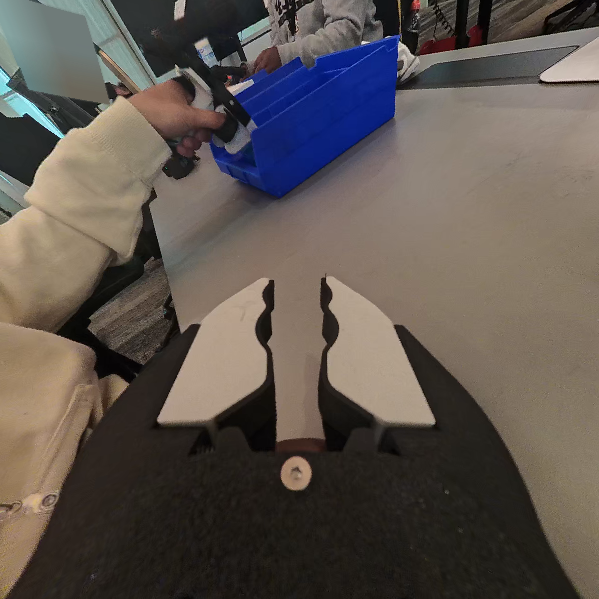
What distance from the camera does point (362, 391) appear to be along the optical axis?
69mm

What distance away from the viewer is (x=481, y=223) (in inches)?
9.17

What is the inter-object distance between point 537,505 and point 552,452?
0.088 feet

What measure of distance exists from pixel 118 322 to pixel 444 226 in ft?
6.43

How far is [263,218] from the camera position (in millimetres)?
387

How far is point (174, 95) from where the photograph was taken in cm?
32.7

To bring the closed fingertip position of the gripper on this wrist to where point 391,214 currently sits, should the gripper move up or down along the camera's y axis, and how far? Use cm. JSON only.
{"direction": "up", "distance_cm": 8.7}

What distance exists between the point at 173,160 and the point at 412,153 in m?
0.66

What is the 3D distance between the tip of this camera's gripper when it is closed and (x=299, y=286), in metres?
0.12

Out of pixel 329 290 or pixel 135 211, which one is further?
pixel 135 211

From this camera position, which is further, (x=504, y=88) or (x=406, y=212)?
(x=504, y=88)

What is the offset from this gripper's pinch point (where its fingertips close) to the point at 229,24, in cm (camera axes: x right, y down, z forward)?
(-9.0, -34.5, 18.1)

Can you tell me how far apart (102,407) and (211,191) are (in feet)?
1.49

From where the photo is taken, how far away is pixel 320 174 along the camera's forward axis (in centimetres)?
41.1

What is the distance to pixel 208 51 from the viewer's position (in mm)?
1435

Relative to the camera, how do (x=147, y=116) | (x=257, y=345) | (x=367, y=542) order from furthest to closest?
1. (x=147, y=116)
2. (x=257, y=345)
3. (x=367, y=542)

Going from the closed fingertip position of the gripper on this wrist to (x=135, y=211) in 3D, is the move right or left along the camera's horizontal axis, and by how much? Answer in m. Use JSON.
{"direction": "left", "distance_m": 0.219}

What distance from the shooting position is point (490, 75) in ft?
1.37

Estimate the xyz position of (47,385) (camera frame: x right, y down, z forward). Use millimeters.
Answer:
(-232, 79, 231)

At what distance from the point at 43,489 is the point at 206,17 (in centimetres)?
51.0

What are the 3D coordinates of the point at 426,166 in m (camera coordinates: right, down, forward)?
(0.162, -0.170, 0.321)

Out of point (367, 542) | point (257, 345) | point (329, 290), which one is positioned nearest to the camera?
point (367, 542)

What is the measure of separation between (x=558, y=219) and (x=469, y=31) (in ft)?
8.85

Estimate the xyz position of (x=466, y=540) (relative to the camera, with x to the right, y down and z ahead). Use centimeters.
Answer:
(2.8, 4.0, 4.1)

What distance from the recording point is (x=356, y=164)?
38.8 centimetres

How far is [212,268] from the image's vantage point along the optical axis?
1.149ft
